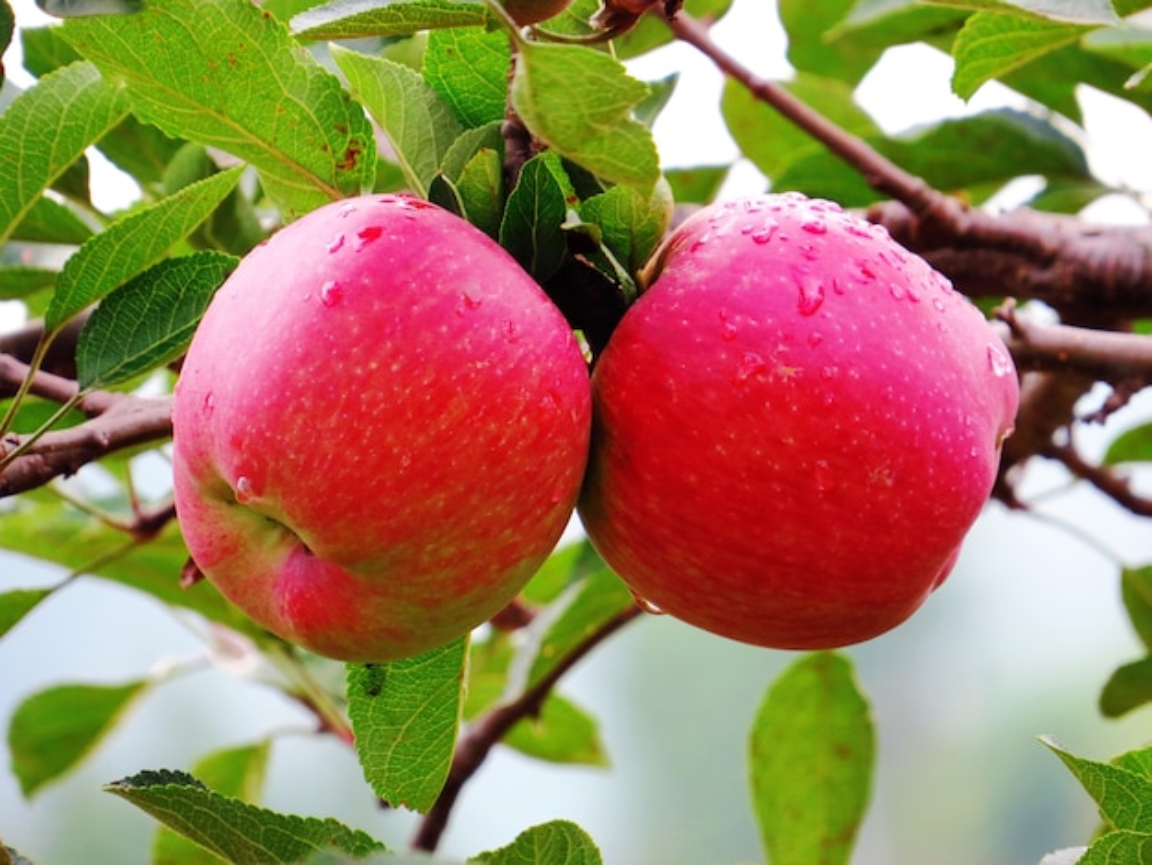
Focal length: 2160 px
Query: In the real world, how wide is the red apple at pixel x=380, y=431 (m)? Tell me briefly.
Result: Best guess: 0.073m.
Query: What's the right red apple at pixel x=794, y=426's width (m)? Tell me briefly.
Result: Something like 0.072m.
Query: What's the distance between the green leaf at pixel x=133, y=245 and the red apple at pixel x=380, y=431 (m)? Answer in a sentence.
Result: I'd say 0.102m.
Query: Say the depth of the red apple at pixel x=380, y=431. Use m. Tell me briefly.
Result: Depth: 0.333m.
